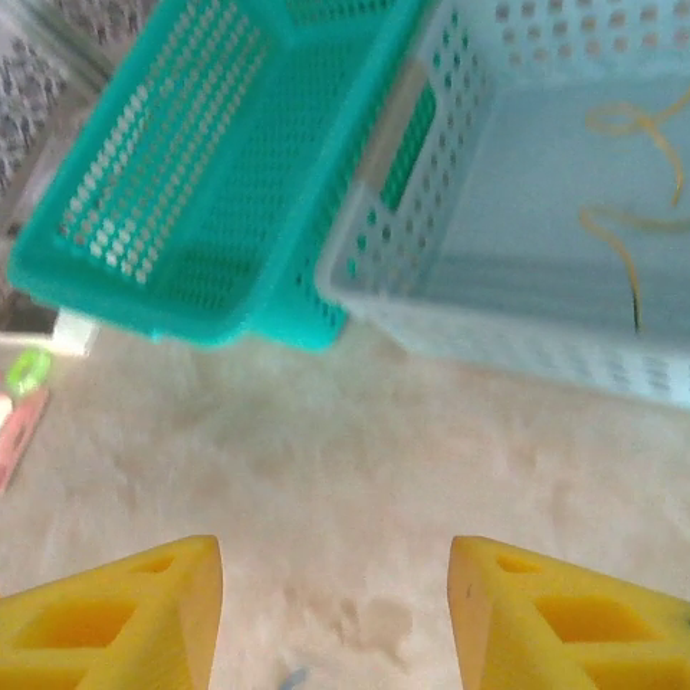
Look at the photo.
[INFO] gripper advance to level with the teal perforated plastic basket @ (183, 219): 40.7 cm
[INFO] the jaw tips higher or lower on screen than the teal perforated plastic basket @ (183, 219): lower
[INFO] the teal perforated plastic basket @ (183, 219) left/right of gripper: left
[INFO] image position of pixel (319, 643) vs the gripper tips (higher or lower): lower
